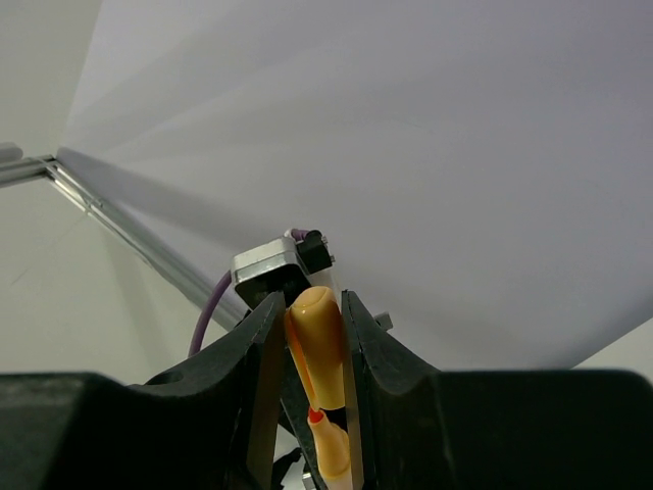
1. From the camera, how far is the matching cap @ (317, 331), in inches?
5.0 inches
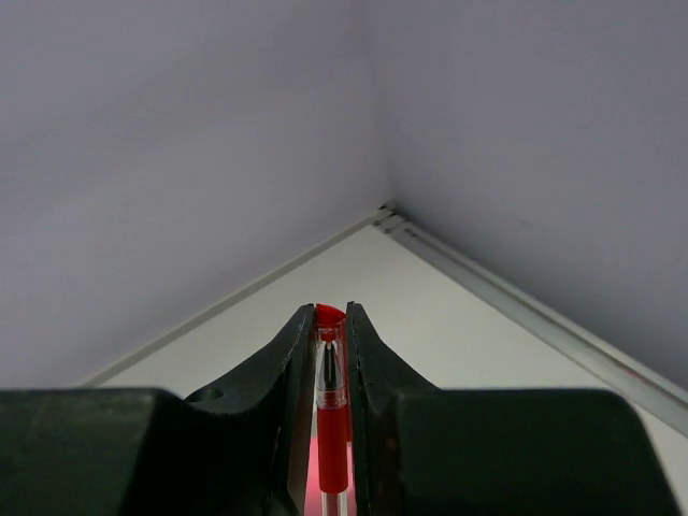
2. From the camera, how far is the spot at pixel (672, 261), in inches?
13.5 inches
